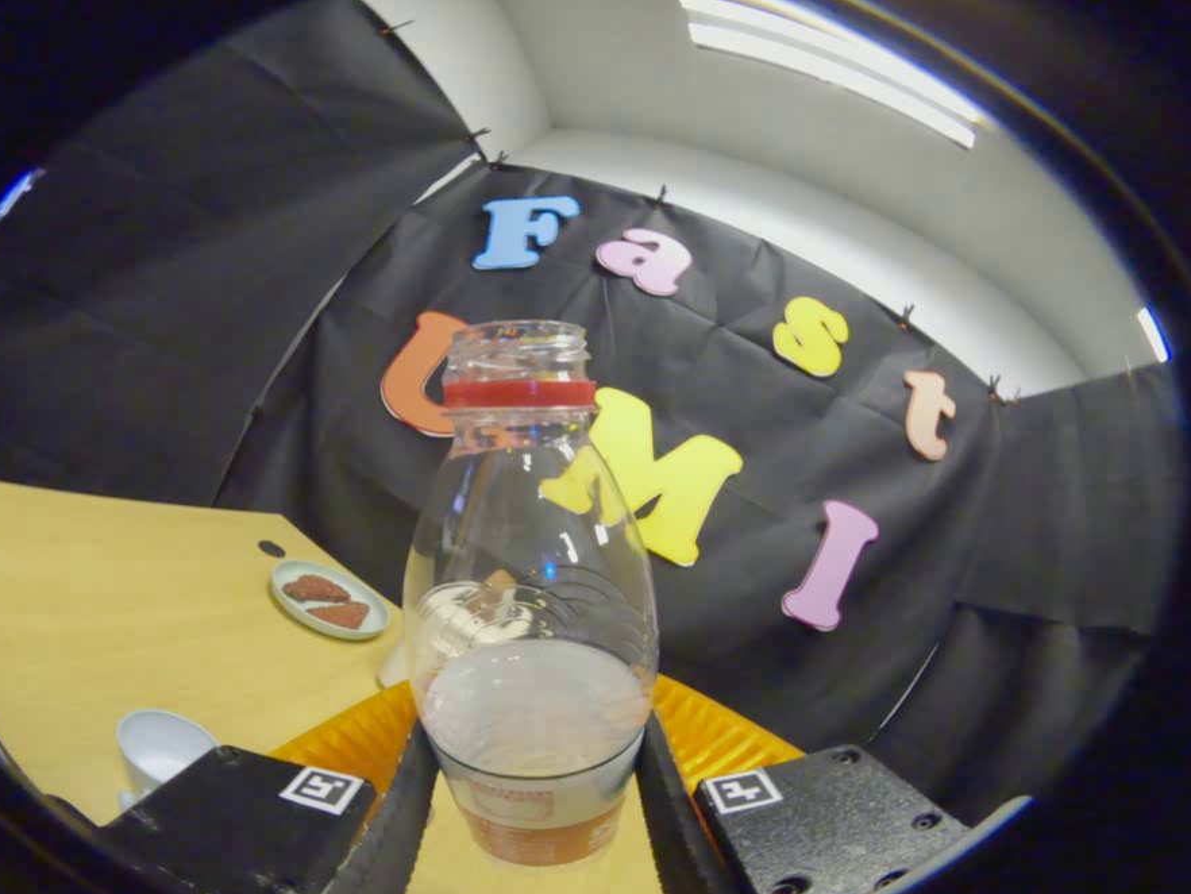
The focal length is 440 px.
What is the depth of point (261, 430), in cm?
100.2
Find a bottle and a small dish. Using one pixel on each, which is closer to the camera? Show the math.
Bottle: pixel (527, 570), depth ≈ 8.6 cm
Small dish: pixel (292, 567), depth ≈ 64.6 cm
Compare the depths: 8.6 < 64.6
Answer: bottle
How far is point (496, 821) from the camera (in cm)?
9.5
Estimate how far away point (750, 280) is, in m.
0.934
